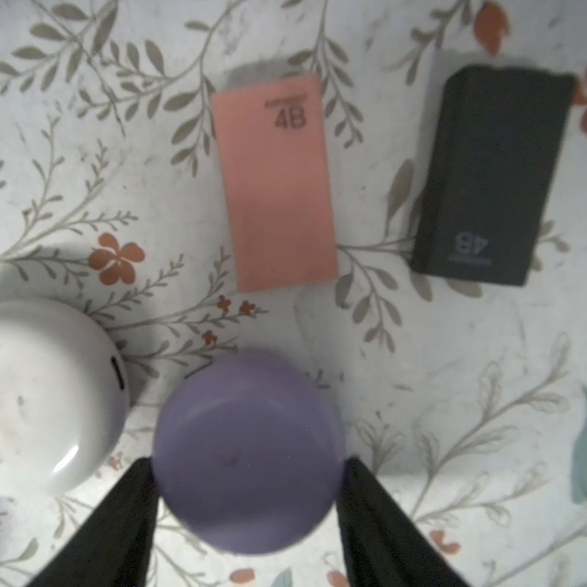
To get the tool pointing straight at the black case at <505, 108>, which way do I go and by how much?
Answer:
0.056 m right and 0.088 m up should do it.
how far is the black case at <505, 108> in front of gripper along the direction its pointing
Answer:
About 0.020 m, forward only.
